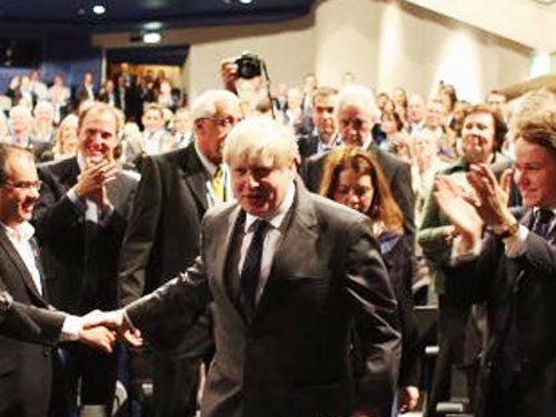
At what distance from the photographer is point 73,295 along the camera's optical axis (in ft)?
14.8

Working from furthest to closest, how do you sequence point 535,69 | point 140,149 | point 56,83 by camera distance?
point 56,83 > point 535,69 > point 140,149

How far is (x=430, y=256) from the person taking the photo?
13.6 ft

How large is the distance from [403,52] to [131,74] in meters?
5.05

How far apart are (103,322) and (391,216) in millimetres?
1173

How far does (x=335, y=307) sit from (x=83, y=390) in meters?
1.21

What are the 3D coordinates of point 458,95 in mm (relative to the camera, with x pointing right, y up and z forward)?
(2063, 1283, 15232)

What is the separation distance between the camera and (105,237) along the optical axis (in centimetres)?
451

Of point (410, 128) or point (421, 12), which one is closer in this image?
point (410, 128)

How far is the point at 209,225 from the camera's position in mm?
3292

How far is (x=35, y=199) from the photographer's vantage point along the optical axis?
3525 mm

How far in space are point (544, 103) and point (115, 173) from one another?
1.41 meters

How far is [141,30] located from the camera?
21.0 metres

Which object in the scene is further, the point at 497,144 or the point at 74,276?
the point at 497,144

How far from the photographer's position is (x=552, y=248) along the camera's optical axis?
9.80ft

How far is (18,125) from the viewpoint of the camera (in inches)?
314

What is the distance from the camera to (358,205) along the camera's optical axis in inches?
157

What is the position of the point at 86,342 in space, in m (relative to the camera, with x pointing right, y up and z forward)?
(-0.48, -0.33, 3.29)

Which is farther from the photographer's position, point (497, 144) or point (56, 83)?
point (56, 83)

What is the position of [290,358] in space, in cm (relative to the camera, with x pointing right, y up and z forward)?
(3, -36, 314)

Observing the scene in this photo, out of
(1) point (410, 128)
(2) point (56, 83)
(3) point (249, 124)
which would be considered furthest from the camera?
(2) point (56, 83)

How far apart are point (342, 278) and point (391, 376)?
0.86 ft

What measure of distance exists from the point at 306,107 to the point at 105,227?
6.55 metres
